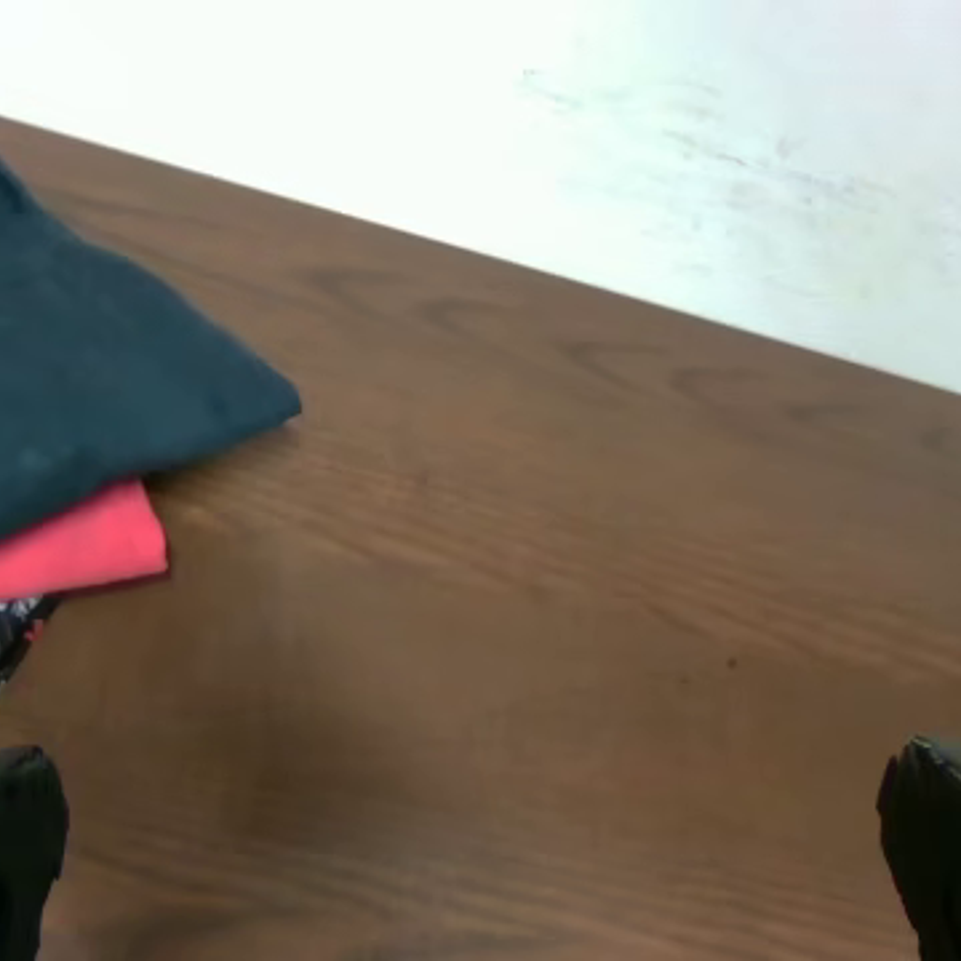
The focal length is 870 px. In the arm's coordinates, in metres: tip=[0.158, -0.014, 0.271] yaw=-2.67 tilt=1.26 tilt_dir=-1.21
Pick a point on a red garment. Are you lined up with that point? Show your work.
Red garment: at (100, 545)
Spot straight below the gripper: below the picture
Error right in the picture ≈ -0.094 m
Error up in the picture ≈ 0.205 m
Picture right, in the arm's axes = (cos(yaw), sin(yaw)) = (cos(-2.67), sin(-2.67)) = (-0.891, -0.454)
Picture up, in the arm's axes = (-sin(yaw), cos(yaw)) = (0.454, -0.891)
Move = error right · picture right + error up · picture up = -0.094 · (-0.891, -0.454) + 0.205 · (0.454, -0.891) = (0.177, -0.140) m
New position = tip + move = (0.158, -0.014) + (0.177, -0.140) = (0.335, -0.154) m
Distance to move = √(0.177² + (-0.140)²) = 0.226 m
Lined up (within 0.02 m)? 0.226 ≥ 0.02, so no
